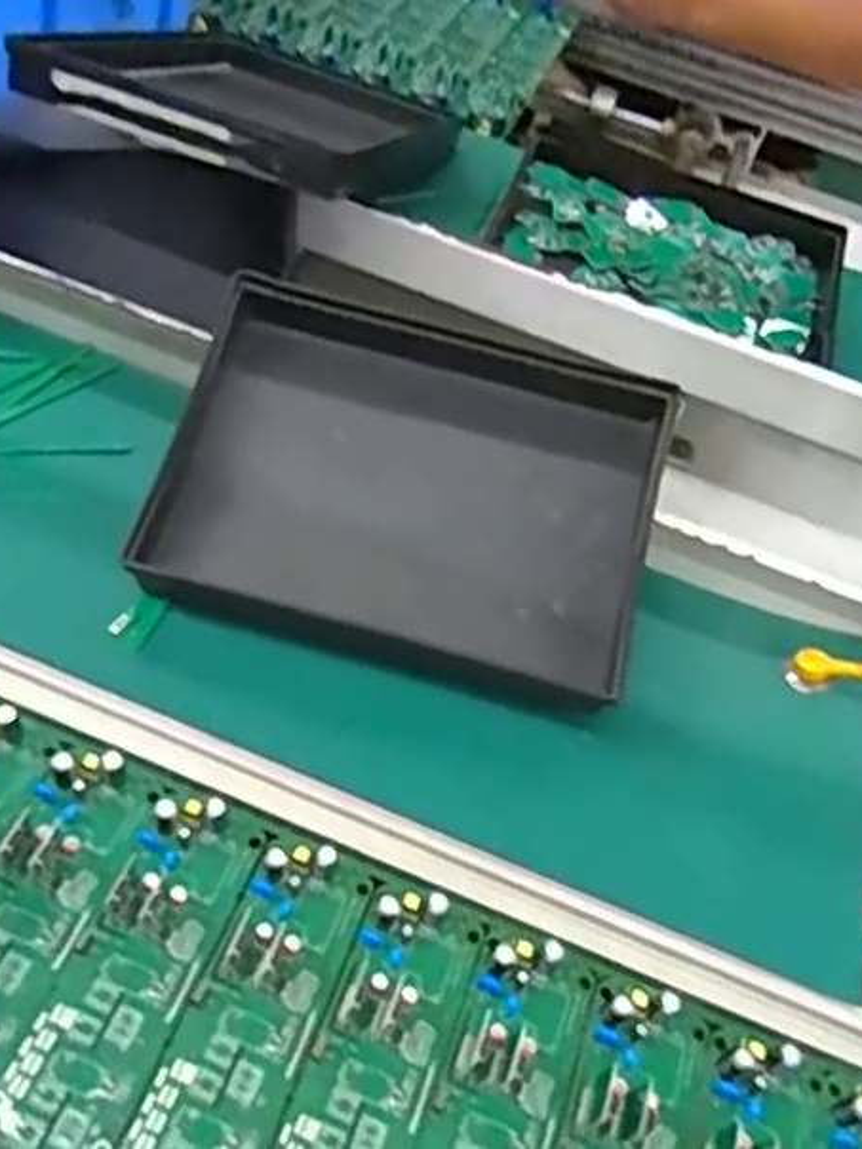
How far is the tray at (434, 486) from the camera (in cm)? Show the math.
Opposite edges: (177, 425), (646, 555)
Real span: about 23.5 cm
Apparent span = sqrt((646 - 177)^2 + (555 - 425)^2) = 487 px
Focal length: about 1090 px
Distance from the camera = focal length * real span / apparent span = 1090 * 23.5 / 487 = 52.6 cm
